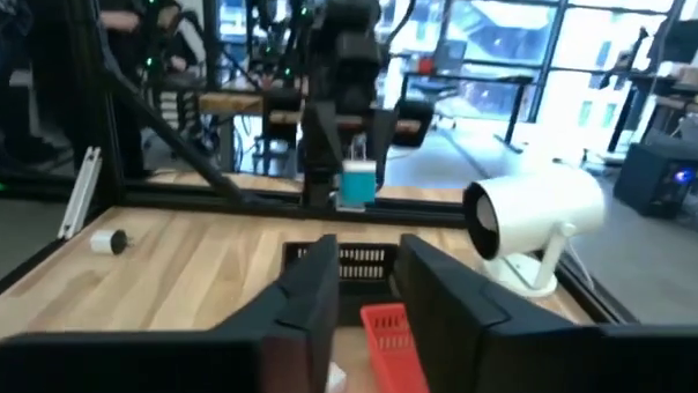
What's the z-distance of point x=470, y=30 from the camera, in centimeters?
Roughly 410.2 cm.
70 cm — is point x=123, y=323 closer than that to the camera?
yes
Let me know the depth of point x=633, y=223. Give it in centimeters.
Maybe 267.3 cm.
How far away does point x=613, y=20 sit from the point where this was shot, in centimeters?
Roughly 401.9 cm.
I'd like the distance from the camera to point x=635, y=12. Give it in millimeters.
I'd say 3969 mm.
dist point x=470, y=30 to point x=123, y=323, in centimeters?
~446.5 cm
